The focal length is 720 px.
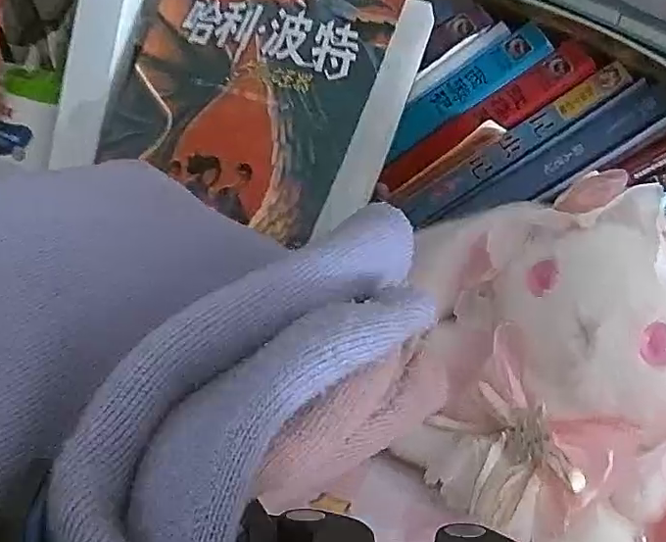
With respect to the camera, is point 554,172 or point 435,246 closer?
point 435,246

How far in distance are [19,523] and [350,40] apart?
32.3cm

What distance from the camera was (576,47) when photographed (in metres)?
0.433

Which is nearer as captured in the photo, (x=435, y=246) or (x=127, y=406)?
(x=127, y=406)

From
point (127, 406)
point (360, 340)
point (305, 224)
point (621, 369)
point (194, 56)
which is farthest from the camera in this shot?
point (194, 56)

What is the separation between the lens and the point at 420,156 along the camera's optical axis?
46.1cm

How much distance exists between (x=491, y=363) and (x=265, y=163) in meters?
0.153

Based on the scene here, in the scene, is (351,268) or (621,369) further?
(621,369)

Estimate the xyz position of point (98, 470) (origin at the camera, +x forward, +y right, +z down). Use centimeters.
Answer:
(9.7, -3.2, 2.8)

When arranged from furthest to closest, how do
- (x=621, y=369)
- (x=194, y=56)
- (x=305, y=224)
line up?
(x=194, y=56) → (x=305, y=224) → (x=621, y=369)

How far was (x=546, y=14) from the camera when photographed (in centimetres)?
41.6

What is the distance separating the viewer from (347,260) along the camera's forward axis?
0.466 feet

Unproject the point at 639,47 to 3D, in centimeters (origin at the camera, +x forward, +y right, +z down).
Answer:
(37.8, 18.1, -12.4)

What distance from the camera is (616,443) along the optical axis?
0.299 meters

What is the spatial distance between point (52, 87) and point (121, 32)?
145 mm

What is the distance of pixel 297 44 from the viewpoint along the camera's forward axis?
38.1 cm

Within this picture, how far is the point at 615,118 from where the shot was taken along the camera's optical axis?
42.8 cm

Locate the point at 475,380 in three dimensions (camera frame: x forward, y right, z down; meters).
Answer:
(0.339, 0.069, 0.050)

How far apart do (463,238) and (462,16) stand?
16.9cm

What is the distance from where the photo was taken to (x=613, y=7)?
0.379 metres

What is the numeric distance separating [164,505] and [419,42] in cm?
33.2

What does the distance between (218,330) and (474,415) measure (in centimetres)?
23.6

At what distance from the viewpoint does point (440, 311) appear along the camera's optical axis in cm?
36.8
